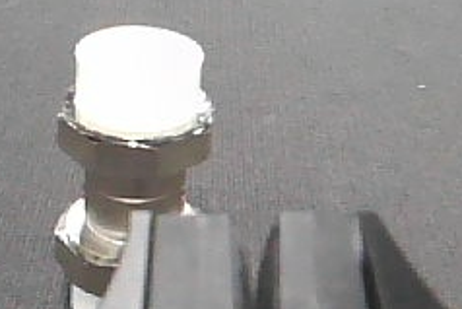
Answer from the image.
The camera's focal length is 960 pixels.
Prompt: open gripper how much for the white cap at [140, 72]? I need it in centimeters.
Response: 4.0cm.

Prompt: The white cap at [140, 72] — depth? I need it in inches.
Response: 12.2in.

